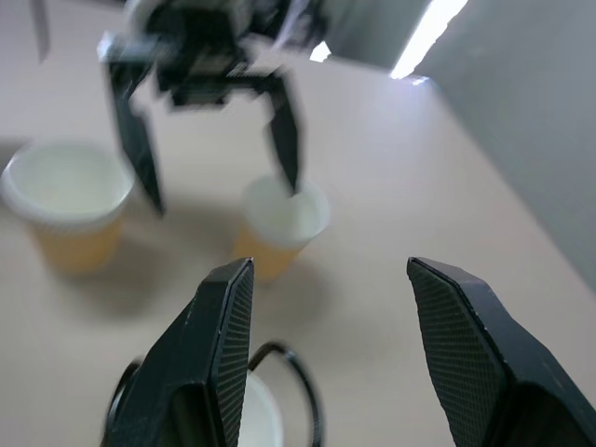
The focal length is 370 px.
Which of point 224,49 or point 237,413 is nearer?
point 237,413

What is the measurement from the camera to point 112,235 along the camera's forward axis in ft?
0.884

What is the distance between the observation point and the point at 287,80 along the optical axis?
224 millimetres

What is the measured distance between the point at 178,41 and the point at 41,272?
213 mm

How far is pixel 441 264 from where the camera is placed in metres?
0.094

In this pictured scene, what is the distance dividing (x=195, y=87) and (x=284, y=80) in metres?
0.054

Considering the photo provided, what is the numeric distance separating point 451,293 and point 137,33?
0.204 metres

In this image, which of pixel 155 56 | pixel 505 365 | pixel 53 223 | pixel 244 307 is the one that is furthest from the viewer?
pixel 53 223

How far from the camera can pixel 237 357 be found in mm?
75

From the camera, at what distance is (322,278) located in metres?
0.379

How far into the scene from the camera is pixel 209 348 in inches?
2.53

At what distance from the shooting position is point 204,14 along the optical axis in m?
0.180

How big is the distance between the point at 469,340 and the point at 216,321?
4.8cm

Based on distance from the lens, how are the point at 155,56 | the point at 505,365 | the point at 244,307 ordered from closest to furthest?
the point at 505,365 → the point at 244,307 → the point at 155,56

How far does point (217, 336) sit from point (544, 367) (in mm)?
56

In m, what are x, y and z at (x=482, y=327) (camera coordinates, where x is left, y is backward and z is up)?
(-0.035, -0.068, -0.019)

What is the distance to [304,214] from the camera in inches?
12.51

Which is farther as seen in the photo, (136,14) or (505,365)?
(136,14)

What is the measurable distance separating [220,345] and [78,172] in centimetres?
25.1

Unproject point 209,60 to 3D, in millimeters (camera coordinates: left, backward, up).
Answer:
(44, -192, 85)

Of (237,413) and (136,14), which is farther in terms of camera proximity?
(136,14)

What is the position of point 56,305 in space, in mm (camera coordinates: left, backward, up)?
(177, -272, -62)

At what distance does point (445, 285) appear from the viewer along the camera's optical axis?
0.081m
